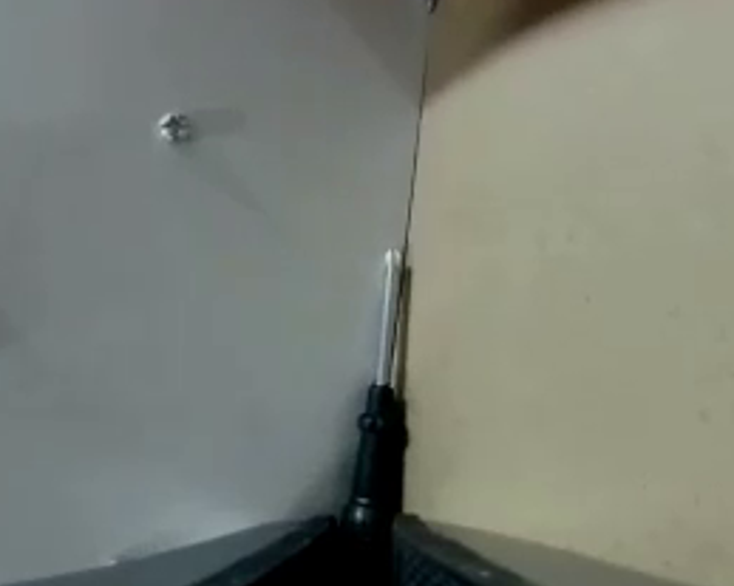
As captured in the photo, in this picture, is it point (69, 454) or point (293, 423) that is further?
point (293, 423)

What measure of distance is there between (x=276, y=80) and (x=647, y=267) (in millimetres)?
94

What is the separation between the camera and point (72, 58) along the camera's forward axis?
0.07 m

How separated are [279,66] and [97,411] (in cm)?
9.1

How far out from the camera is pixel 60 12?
0.231 feet

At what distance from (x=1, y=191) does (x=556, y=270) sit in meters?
0.11

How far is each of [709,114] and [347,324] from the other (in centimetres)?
9.3

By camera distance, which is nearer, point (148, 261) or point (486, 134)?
point (148, 261)

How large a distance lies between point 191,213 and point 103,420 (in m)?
0.05

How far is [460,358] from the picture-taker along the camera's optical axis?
3.98 inches

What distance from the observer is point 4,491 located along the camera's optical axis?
0.206 feet

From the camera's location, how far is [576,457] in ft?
0.24

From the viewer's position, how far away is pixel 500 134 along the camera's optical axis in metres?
0.10

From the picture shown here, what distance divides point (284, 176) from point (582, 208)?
0.224 feet

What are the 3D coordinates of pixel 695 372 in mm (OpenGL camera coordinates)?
(55, -13, -61)

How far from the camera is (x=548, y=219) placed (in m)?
0.09

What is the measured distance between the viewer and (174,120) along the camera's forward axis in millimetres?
86

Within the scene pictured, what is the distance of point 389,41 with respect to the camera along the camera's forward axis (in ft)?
0.41

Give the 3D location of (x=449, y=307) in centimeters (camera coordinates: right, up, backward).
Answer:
(2.1, -0.4, -10.7)

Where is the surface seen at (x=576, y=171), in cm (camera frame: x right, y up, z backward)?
(4.5, 2.6, -8.5)

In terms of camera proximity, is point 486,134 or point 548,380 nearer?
point 548,380
